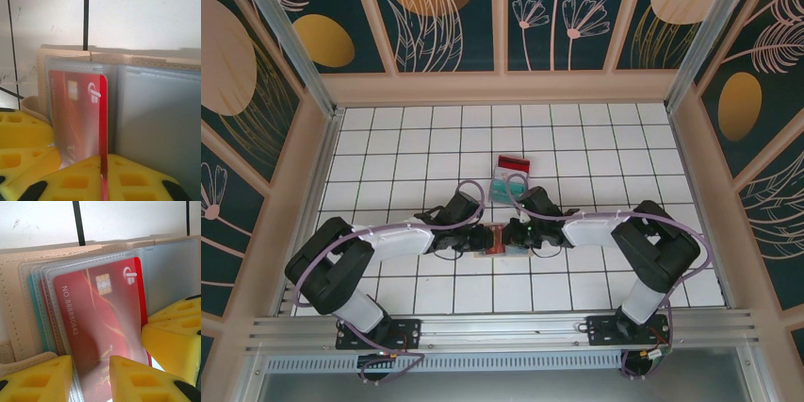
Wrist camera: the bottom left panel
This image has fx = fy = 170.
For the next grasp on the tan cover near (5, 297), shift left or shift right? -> left
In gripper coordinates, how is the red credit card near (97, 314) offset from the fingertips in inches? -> 0.1 inches right, 1.0 inches up and 0.4 inches forward
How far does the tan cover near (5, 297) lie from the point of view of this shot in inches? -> 3.1 inches
